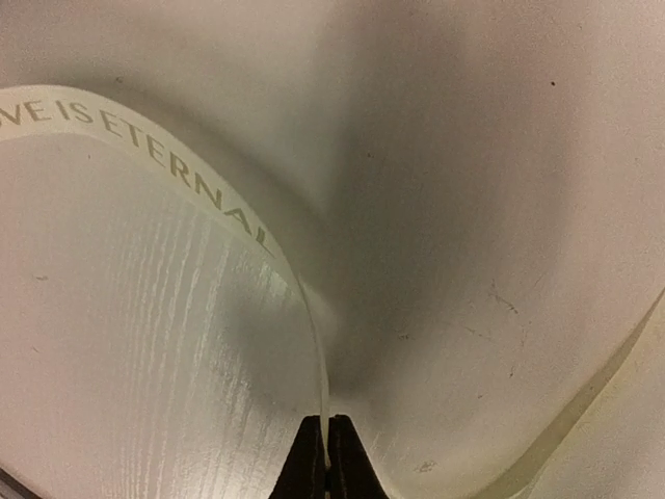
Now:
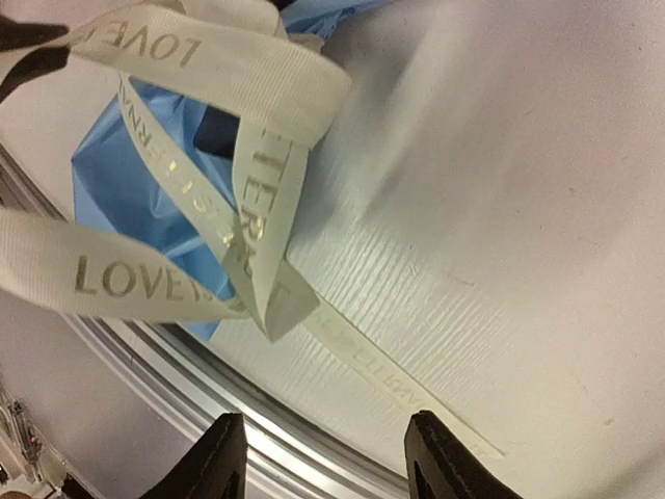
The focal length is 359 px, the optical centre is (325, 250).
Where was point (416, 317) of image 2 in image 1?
[25, 344]
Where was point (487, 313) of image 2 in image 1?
[80, 320]
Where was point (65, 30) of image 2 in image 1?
moved
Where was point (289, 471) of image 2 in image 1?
out of view
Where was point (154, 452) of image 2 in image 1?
out of view
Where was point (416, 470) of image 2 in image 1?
on the gripper
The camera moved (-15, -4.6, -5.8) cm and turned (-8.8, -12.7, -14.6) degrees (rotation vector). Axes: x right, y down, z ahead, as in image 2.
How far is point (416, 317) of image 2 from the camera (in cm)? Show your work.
In image 1: (25, 344)
Lens distortion: too large to triangulate
Depth by eye: about 19.3 cm
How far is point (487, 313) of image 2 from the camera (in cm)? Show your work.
In image 1: (80, 320)
Lens distortion: too large to triangulate
Depth by eye: about 17.9 cm
